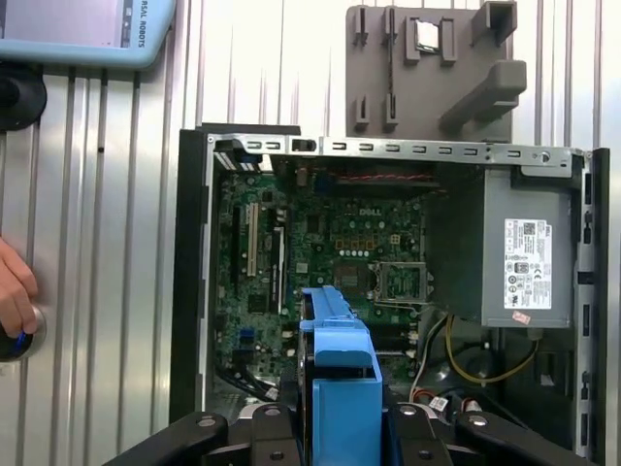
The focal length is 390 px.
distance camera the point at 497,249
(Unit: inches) 13.0 inches.
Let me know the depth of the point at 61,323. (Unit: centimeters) 47.5 centimeters.
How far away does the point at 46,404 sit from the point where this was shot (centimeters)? 46.6 centimeters.
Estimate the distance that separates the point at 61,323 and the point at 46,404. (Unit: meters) 0.098 meters.
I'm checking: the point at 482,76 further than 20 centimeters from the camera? Yes.
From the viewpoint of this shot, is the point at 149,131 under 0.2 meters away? No.
